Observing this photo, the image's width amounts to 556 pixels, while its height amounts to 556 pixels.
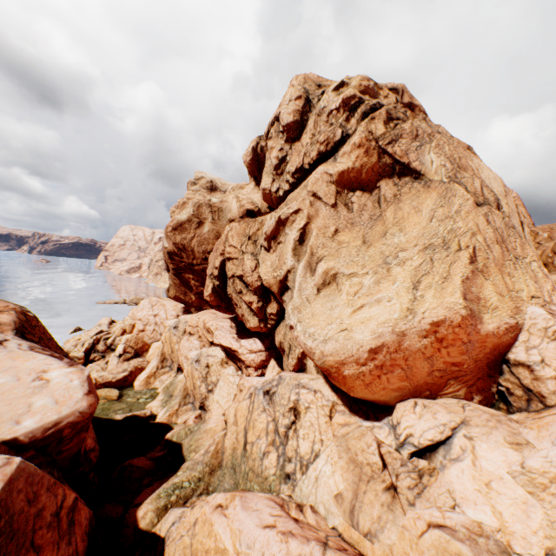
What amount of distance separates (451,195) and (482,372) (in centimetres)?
1059

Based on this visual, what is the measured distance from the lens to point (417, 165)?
63.4ft

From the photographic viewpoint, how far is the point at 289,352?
742 inches

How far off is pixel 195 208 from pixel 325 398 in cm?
2553

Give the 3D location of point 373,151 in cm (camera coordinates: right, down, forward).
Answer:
(650, -856, 1883)

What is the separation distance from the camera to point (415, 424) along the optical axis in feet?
41.6

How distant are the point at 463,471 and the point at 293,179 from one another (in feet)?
63.1

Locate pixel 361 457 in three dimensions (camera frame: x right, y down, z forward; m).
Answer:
(3.66, 7.83, 12.14)

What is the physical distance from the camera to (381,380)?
13.1m

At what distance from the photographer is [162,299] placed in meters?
46.3

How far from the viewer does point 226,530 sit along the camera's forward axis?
34.7 ft

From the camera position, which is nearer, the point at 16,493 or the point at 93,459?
the point at 16,493

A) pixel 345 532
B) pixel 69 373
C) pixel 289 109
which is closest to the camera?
pixel 345 532

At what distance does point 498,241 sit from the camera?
16.5 m

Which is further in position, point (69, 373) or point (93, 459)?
point (93, 459)

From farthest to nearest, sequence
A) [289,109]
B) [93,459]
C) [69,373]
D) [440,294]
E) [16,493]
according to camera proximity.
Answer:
[289,109] > [93,459] > [69,373] > [440,294] > [16,493]

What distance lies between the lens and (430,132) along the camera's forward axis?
20984mm

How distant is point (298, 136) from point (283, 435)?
2028cm

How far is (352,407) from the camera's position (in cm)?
1499

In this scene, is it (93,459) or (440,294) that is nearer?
(440,294)

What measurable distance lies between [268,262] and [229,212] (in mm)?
13814

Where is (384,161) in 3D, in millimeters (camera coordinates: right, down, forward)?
(7357, -8078, 19219)

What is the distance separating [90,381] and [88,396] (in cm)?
115
